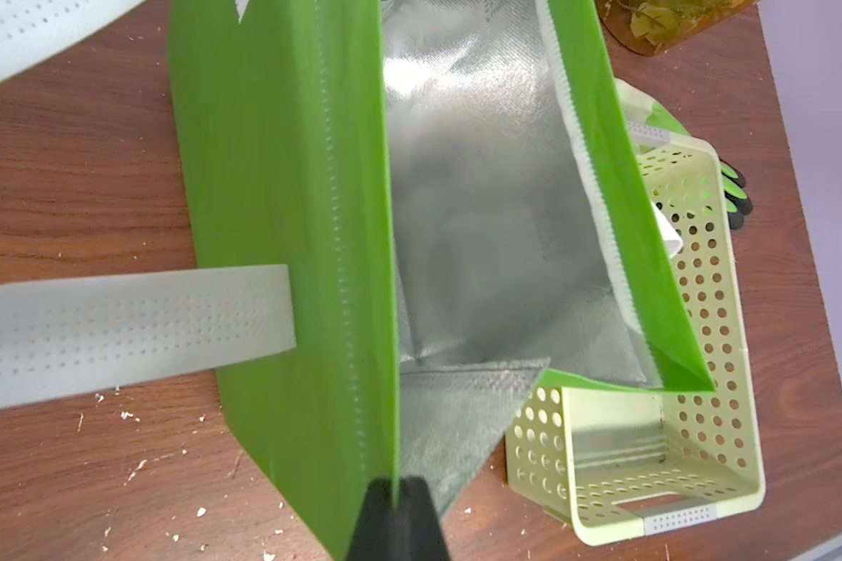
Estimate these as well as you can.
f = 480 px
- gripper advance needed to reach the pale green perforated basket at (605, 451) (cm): 24.0
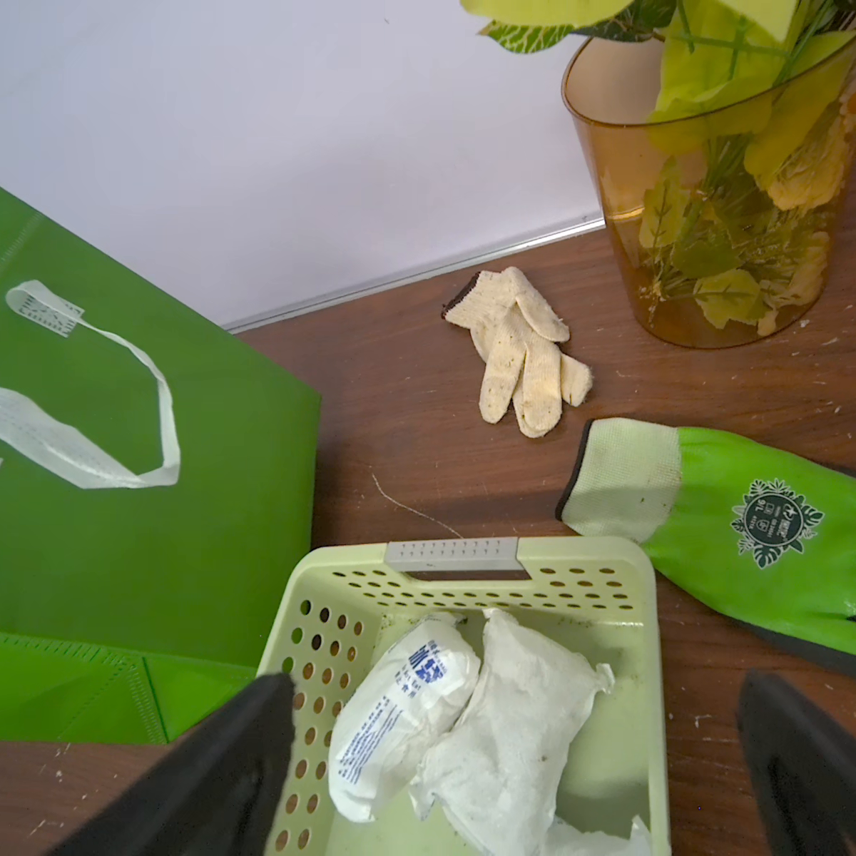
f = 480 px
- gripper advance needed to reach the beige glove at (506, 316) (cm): 35.2
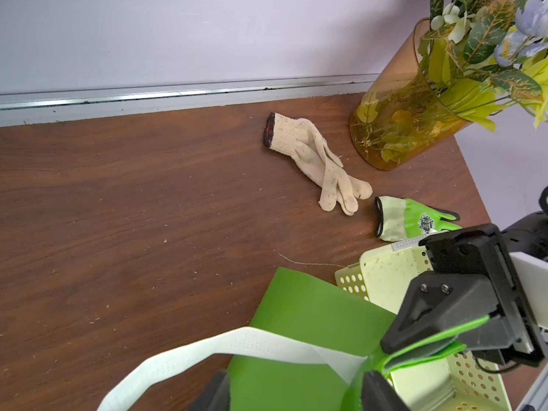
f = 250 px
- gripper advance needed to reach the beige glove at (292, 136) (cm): 37.9
